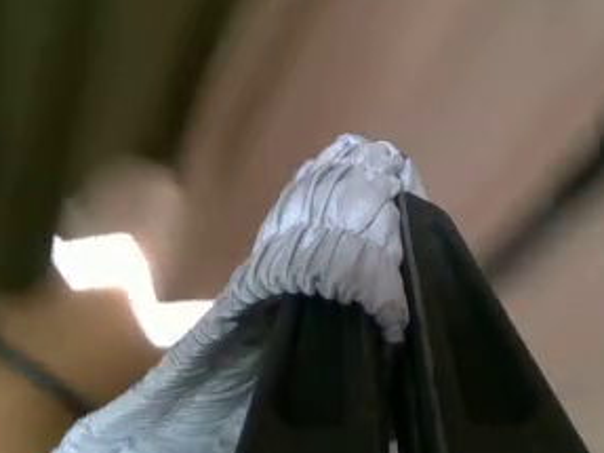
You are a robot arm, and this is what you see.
Estimate the distance between the camera and the spot at (x=514, y=215). Roughly is fine.
Around 70 cm.
Tell me the distance from the viewpoint to the spot at (x=499, y=154). Roughly is fine.
Around 68 cm.
What distance separates the spot at (x=32, y=352) from the spot at (x=499, y=154)? Roughly is fine.
Around 64 cm.
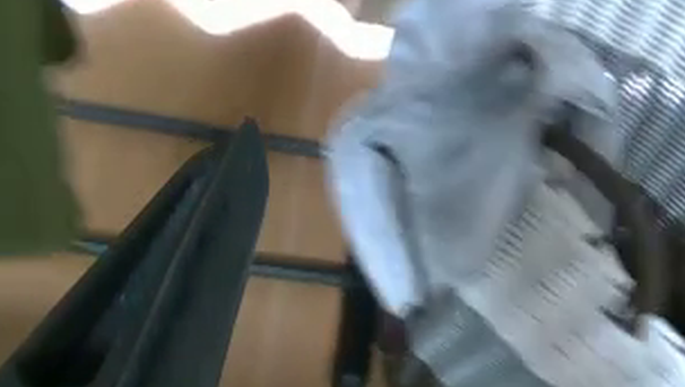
Estimate the distance between the camera and the spot at (x=618, y=272). Roughly is fine.
Around 35 cm.
Tell me the distance from the viewpoint to the spot at (x=263, y=10). Roughly is fine.
Around 91 cm.
What distance separates the spot at (x=618, y=272) from the spot at (x=263, y=10)? Roughly is fine.
Around 65 cm.
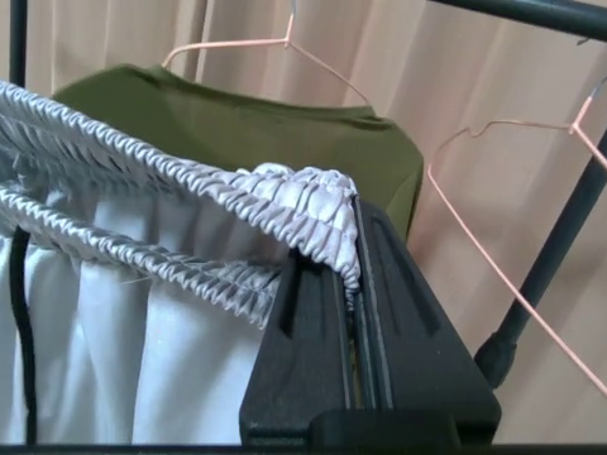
Estimate the distance between the camera and the spot at (x=359, y=94). Roughly is fine.
Around 59 cm.
Tell me the distance from the viewpoint to the spot at (x=299, y=20). Roughly is fine.
Around 57 cm.
What distance separates the spot at (x=299, y=20) from the spot at (x=71, y=52)? Roughly is fine.
Around 43 cm.
